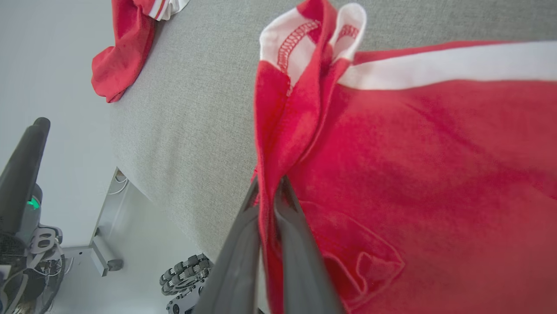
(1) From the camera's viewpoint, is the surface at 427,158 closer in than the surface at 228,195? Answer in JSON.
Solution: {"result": true}
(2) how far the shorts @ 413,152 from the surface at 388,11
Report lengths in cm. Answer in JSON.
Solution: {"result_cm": 10.1}
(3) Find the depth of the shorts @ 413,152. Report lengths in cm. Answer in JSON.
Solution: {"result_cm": 11.7}
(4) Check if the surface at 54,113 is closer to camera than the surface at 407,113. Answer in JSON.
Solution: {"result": false}
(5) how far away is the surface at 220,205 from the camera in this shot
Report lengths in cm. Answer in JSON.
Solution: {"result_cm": 21.0}
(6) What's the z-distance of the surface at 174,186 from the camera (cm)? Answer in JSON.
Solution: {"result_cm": 26.1}
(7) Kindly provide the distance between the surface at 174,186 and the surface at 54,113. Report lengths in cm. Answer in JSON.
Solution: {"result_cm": 70.2}
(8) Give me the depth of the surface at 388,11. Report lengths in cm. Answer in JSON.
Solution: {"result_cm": 14.3}
